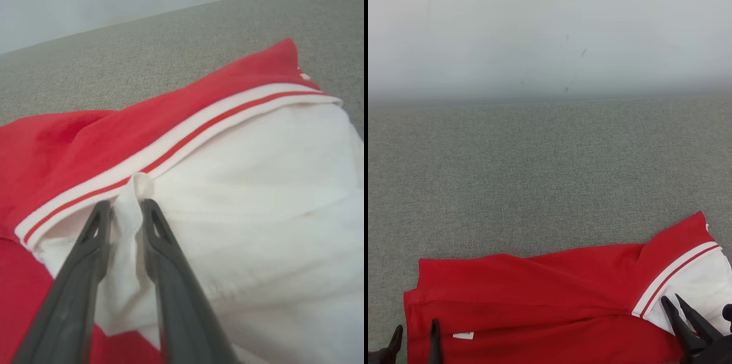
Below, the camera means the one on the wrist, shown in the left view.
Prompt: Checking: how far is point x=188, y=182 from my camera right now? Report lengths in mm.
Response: 107

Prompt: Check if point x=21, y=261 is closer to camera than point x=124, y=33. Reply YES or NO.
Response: YES

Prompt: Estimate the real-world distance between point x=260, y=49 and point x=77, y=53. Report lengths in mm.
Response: 190

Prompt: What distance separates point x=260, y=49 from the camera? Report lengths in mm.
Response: 196

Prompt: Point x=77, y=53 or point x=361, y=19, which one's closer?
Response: point x=361, y=19

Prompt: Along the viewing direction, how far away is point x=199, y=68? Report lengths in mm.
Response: 192

